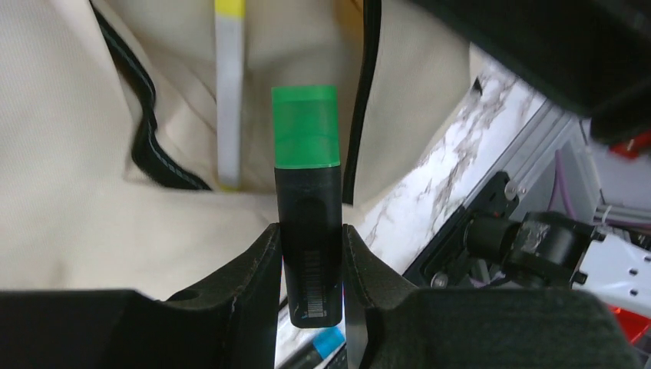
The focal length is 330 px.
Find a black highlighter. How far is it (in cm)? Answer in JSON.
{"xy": [306, 192], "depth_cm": 12.7}
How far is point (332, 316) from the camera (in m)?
0.14
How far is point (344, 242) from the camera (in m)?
0.12
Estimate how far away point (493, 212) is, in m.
0.48
